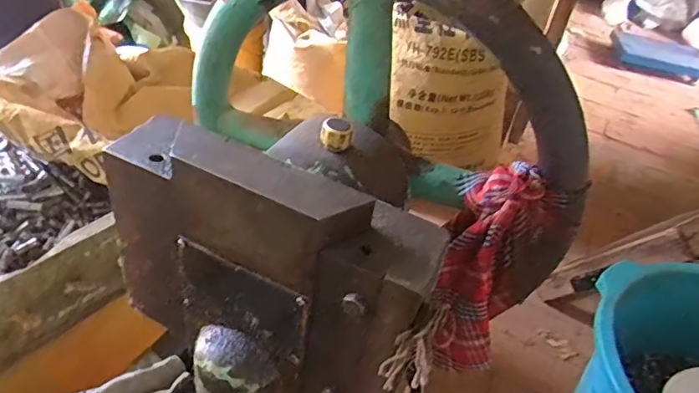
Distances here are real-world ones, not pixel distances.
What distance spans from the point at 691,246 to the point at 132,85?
3.497 feet

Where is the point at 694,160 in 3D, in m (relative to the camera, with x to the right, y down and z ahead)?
(1.392, -0.143, 2.128)

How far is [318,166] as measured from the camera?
1.147 ft

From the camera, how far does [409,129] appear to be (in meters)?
1.41

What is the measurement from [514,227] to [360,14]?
0.19m

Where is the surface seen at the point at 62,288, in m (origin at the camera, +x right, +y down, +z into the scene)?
(-0.330, 0.106, 0.606)

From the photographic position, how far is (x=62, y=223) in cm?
63.9

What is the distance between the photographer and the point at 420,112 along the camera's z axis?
1.35 metres

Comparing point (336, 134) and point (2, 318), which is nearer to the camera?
point (336, 134)

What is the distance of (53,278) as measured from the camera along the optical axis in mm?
594

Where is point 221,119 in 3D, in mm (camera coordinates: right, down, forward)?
(-120, -72, 492)

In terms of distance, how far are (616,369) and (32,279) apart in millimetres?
664

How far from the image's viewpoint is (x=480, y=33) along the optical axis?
0.34 meters

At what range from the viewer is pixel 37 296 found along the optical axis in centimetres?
58.4

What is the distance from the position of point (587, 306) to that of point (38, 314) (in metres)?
1.19

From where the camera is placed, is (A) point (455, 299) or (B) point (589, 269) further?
(B) point (589, 269)

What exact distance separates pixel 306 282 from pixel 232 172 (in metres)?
0.07

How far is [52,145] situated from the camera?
646 millimetres

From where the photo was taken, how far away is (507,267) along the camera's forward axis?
42.3cm

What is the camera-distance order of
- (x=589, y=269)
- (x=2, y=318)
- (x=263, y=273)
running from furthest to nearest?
(x=589, y=269), (x=2, y=318), (x=263, y=273)

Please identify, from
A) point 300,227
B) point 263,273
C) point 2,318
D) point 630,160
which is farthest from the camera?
point 630,160

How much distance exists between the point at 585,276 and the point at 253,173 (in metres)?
1.04
